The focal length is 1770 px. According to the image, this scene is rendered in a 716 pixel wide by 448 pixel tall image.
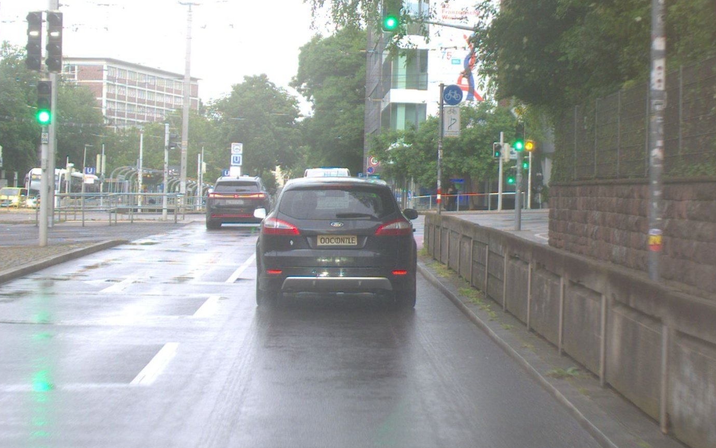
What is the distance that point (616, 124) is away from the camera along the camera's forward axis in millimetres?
27909

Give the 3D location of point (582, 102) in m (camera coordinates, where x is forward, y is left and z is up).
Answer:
(31.37, -3.98, 2.13)

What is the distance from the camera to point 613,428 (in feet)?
34.6

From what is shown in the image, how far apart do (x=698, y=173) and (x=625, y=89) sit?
25.2 feet

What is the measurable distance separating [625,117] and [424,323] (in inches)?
361

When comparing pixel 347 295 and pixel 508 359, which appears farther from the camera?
pixel 347 295

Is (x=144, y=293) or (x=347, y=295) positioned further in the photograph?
(x=144, y=293)

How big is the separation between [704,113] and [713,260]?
83.9 inches

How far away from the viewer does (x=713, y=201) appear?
1918 cm

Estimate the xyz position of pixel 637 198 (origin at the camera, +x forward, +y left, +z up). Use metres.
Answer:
(25.22, -3.98, 0.35)

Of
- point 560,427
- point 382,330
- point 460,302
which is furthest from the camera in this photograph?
point 460,302

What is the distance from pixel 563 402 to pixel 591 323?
1.17m

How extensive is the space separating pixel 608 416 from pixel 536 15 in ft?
64.2

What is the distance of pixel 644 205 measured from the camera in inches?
963

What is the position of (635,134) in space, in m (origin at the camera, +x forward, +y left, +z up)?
(25.59, -4.01, 1.28)

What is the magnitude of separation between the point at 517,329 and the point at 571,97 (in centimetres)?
1648

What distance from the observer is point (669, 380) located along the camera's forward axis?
32.8 ft

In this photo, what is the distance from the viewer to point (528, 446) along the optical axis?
33.6 feet

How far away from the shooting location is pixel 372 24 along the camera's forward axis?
3201 cm

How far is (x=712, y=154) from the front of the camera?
19.9 metres

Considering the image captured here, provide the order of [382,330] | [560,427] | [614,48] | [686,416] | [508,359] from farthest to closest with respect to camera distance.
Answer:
[614,48] > [382,330] > [508,359] > [560,427] > [686,416]

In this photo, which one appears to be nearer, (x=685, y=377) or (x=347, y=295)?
(x=685, y=377)

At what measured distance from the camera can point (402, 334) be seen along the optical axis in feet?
62.1
